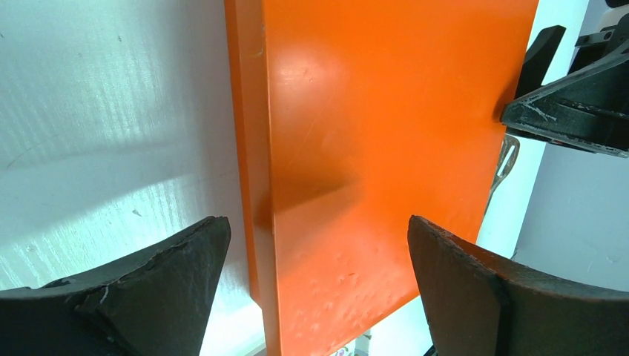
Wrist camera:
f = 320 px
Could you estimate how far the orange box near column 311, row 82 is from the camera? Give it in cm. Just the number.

12.8

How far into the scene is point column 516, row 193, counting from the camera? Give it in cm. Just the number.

61.4

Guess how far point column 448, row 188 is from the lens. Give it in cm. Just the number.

22.6

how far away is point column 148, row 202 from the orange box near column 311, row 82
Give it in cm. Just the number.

10.5

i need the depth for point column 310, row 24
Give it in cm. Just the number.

11.9

